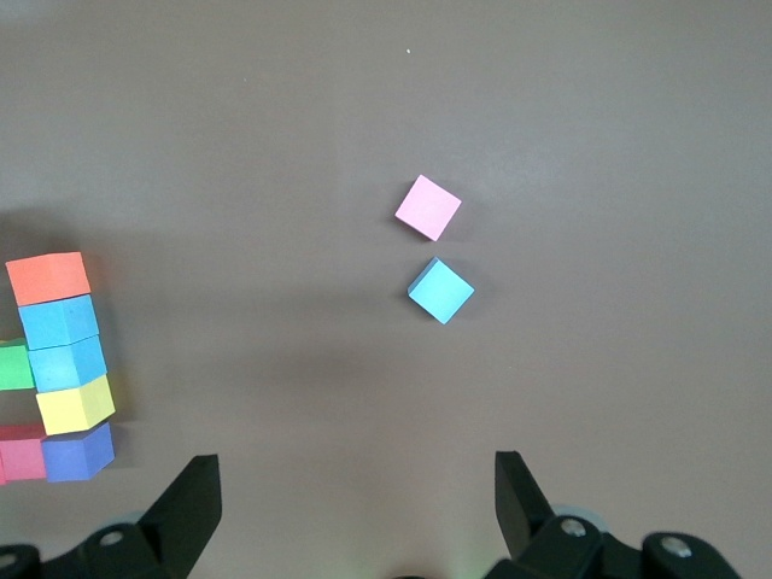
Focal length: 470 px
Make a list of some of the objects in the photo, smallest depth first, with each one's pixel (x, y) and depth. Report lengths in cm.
light pink cube: [427, 208], 58.3 cm
light blue cube: [438, 290], 59.2 cm
orange cube: [50, 276], 60.2 cm
green cube: [16, 373], 61.6 cm
light blue cube: [72, 366], 61.8 cm
light blue cube: [70, 321], 62.0 cm
yellow cube: [82, 408], 62.8 cm
light blue cube: [82, 455], 63.9 cm

